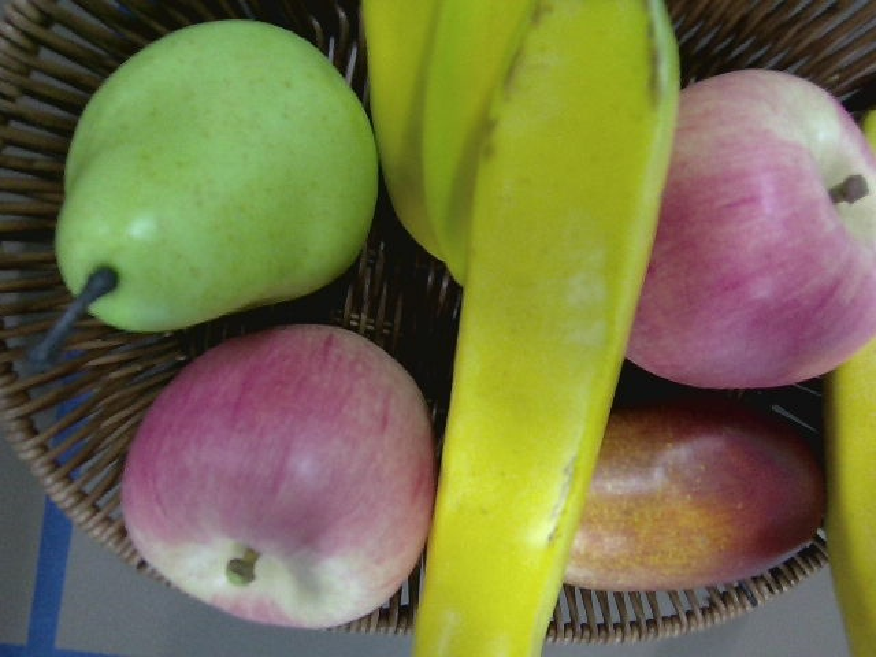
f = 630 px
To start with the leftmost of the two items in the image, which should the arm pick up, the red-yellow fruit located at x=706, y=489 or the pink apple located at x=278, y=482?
the pink apple
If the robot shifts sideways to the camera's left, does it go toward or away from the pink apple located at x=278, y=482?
toward
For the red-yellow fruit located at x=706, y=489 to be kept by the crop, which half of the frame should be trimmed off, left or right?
left
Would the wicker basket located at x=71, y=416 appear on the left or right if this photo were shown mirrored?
right
